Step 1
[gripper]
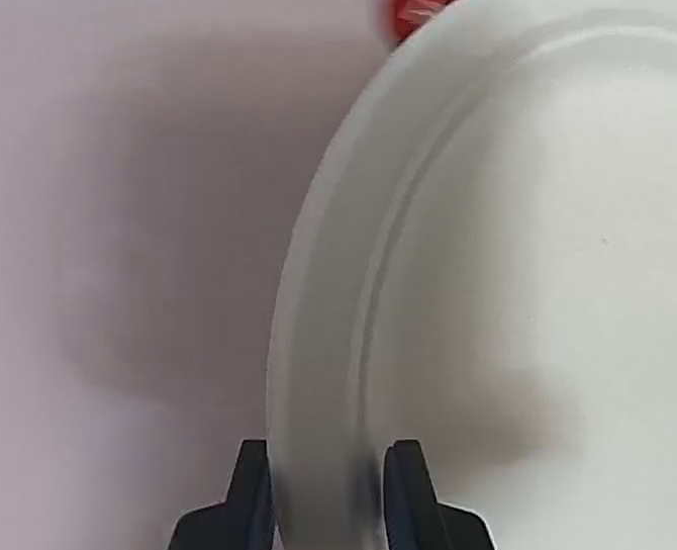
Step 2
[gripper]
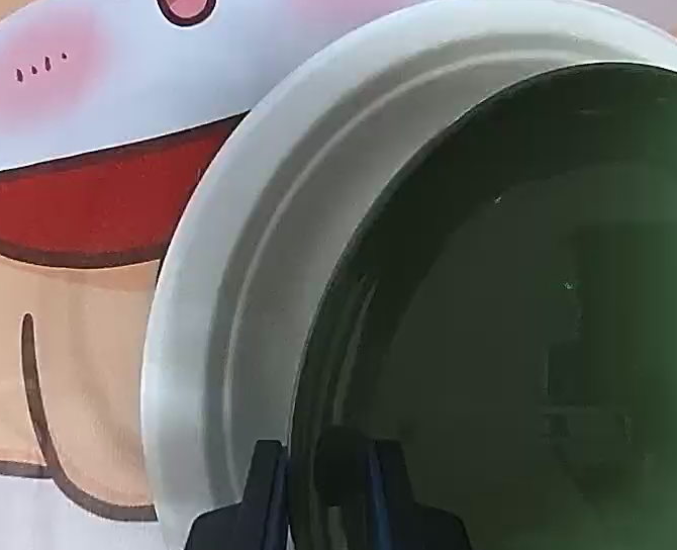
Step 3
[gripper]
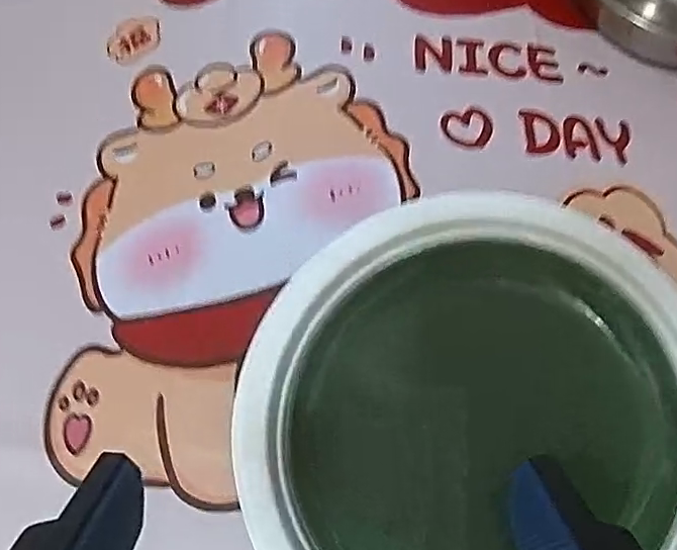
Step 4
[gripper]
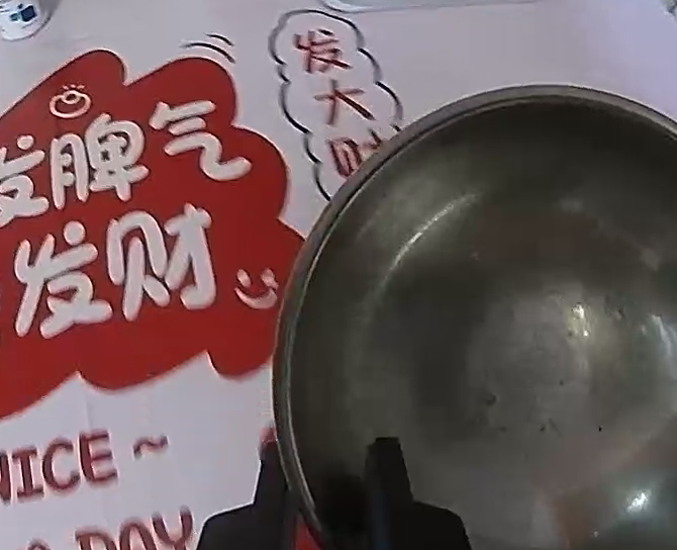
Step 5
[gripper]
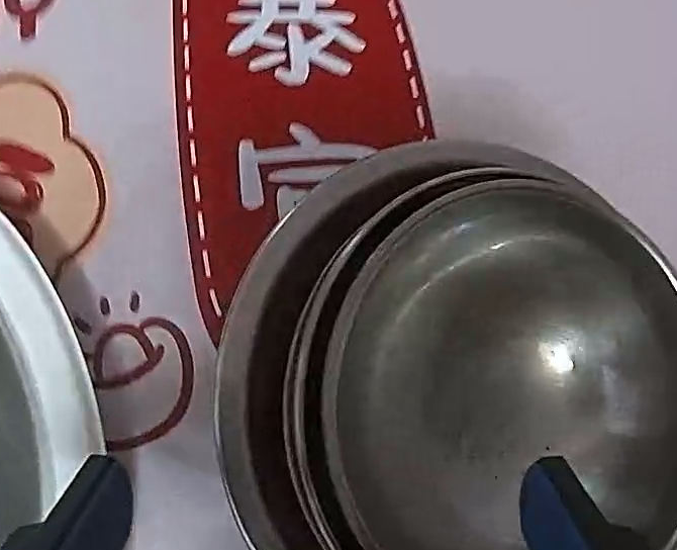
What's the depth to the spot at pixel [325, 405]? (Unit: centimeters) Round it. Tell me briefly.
Close to 13cm.
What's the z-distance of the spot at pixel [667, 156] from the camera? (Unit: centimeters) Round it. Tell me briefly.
The camera is 28cm from the spot at pixel [667, 156].
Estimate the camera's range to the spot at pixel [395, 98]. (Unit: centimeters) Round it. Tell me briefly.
24cm from the camera.
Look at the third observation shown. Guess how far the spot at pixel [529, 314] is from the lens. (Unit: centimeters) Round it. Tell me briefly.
The depth is 28cm.
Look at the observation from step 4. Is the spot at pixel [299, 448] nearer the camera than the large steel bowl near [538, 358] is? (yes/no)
Yes.
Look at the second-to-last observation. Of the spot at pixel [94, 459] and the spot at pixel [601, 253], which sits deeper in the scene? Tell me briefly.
The spot at pixel [94, 459] is deeper.
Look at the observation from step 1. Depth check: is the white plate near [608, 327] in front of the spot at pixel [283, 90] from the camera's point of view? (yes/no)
Yes.
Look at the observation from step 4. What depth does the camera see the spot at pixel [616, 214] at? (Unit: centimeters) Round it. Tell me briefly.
Somewhere near 13cm.
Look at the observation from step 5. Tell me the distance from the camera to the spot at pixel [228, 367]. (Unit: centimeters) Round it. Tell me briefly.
15cm from the camera.
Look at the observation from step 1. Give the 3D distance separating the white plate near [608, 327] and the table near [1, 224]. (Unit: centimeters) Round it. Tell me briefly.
20cm or so.
